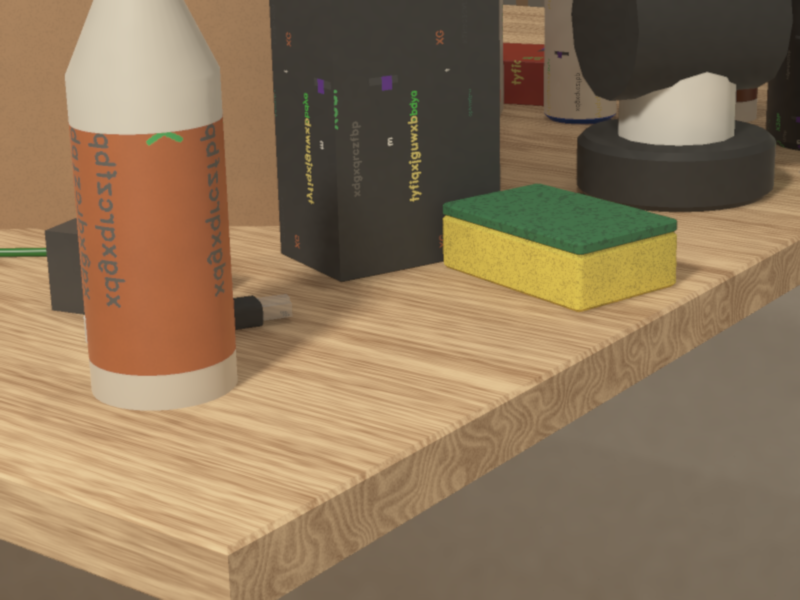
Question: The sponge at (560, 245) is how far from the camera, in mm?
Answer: It's roughly 769 mm from the lens.

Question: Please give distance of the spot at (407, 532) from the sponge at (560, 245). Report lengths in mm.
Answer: Just about 1451 mm.

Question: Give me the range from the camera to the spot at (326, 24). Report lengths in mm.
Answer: 790 mm from the camera.

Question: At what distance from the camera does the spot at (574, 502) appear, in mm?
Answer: Close to 2257 mm.

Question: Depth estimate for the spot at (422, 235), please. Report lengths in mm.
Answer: The camera is 845 mm from the spot at (422, 235).

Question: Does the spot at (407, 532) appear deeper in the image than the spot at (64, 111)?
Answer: yes

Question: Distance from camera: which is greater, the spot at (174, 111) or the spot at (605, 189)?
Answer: The spot at (605, 189) is more distant.

